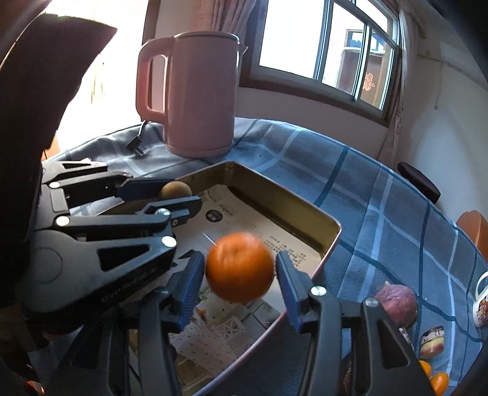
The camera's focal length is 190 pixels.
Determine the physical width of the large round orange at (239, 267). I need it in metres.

0.039 m or so.

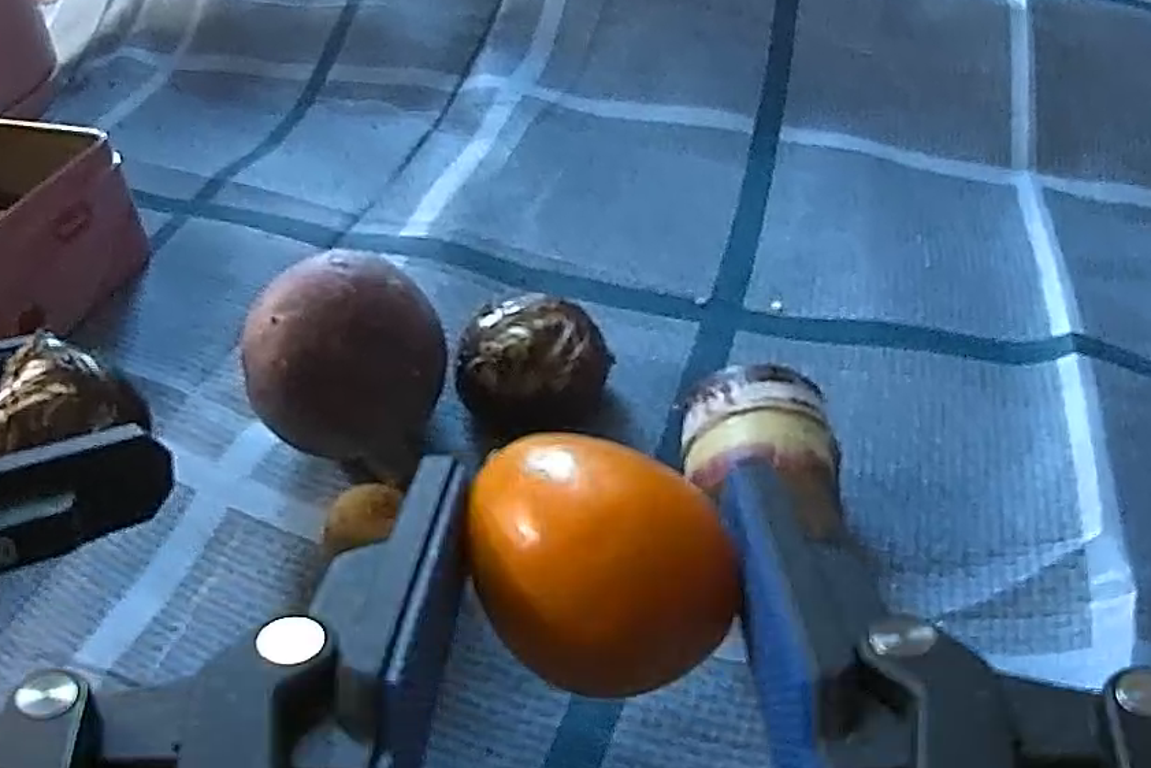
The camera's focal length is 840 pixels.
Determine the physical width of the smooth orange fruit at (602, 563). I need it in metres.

0.032 m or so.

